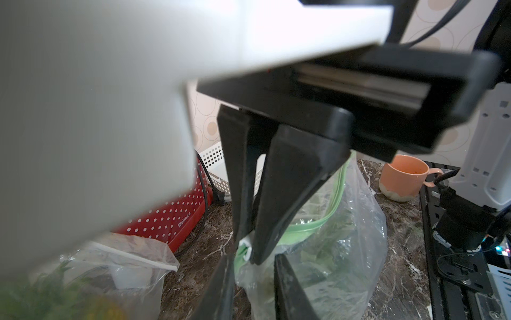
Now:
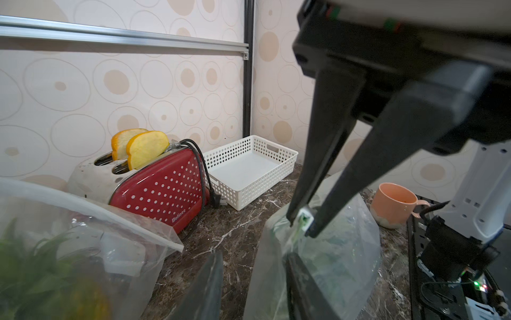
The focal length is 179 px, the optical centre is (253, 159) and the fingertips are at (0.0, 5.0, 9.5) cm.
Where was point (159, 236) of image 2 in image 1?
[150, 260]
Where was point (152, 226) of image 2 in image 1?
[145, 247]
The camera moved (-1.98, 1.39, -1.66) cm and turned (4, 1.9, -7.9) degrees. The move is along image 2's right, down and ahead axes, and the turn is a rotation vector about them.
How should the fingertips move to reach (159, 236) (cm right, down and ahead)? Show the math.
Same point in image 1: (150, 260)
Lens distortion: small
Without the rotation = (150, 260) rotated by (-4, -1.9, 7.9) degrees = (123, 263)
Shift in x = 123 - 159 = -36 px
Pixels from centre = 123 - 253 = -130 px
Depth = (focal length × move right - pixels from centre × move ahead) / shift = (179 × (-1.98) - (-130) × (-1.66)) / (-36) = (-354.42 - 215.8) / (-36) = -570.22 / (-36) = 15.8 cm
Right of the camera ≈ -8.3 cm
Down from the camera ≈ 6.3 cm
From the fingertips = (right, down, depth) - fingertips = (-8.3, 6.3, 15.8) - (0.0, 5.0, 9.5) = (-8.3, 1.3, 6.3) cm
Between the fingers? no
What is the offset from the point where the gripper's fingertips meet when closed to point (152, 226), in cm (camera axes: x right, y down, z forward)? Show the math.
Same point in image 1: (145, 247)
Lens distortion: small
Without the rotation = (145, 247) rotated by (-4, -1.9, 7.9) degrees = (120, 248)
Shift in x = 120 - 152 = -32 px
Pixels from centre = 120 - 253 = -133 px
Depth = (focal length × move right - pixels from centre × move ahead) / shift = (179 × (-1.98) - (-133) × (-1.66)) / (-32) = (-354.42 - 220.78) / (-32) = -575.2 / (-32) = 18.0 cm
Right of the camera ≈ -10.2 cm
Down from the camera ≈ 6.3 cm
From the fingertips = (right, down, depth) - fingertips = (-10.2, 6.3, 18.0) - (0.0, 5.0, 9.5) = (-10.2, 1.3, 8.5) cm
Between the fingers? no
